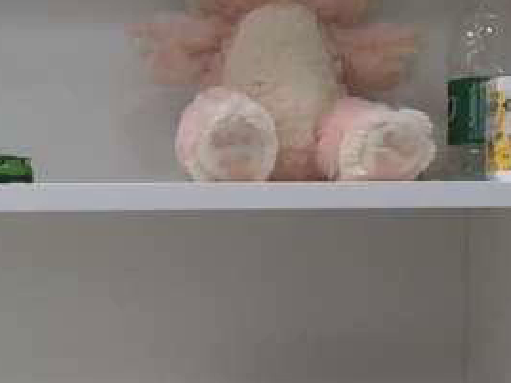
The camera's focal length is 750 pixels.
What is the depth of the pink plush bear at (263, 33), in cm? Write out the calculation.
Actual span ≈ 23.6 cm
Endpoints: (138, 35), (414, 32)
Apparent span = sqrt((414 - 138)^2 + (35 - 32)^2) = 276 px
Depth = focal length * actual span / apparent span = 750 * 23.6 / 276 = 64.1 cm
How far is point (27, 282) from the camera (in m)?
0.744
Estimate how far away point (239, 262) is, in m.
0.758
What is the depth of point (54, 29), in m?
0.728
